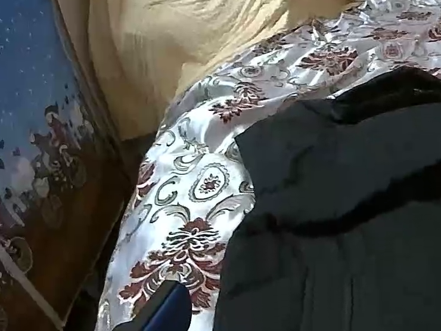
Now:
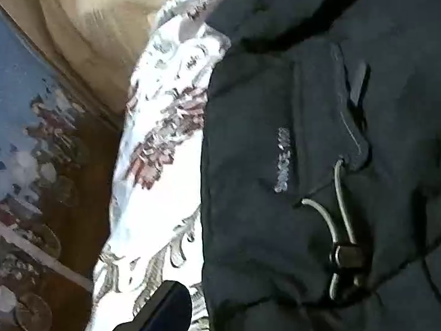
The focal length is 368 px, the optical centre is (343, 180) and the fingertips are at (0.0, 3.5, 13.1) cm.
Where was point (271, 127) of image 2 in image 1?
out of view
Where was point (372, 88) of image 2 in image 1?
out of view
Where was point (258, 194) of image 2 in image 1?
out of view
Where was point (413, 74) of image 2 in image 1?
out of view
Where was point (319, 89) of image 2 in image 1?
out of view
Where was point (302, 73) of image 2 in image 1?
[313, 308]
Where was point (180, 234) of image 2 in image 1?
out of view
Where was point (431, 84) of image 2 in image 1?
out of view
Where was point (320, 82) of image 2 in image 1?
out of view
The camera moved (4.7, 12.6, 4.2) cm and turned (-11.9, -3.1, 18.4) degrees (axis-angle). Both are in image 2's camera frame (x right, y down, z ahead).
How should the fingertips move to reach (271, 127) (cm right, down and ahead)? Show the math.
Match in image 1: out of view, so can't triangulate
Estimated depth ≈ 21.0 cm
Right of the camera = (x − centre x) × depth / focal length = (271 − 343) × 21.0 / 368 = -4.1 cm
Down from the camera = (y − centre y) × depth / focal length = (127 − 180) × 21.0 / 368 = -3.0 cm
Offset = (right, down, depth) − fingertips = (-4.1, -3.0, 21.0) − (0.0, 3.5, 13.1) = (-4.1, -6.5, 7.9) cm
Between the fingers? no
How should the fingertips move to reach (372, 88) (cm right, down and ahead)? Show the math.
Match in image 1: out of view, so can't triangulate
Estimated depth ≈ 17.4 cm
Right of the camera ≈ 1.4 cm
Down from the camera ≈ -4.5 cm
Offset = (right, down, depth) − fingertips = (1.4, -4.5, 17.4) − (0.0, 3.5, 13.1) = (1.4, -8.0, 4.3) cm
Between the fingers? no
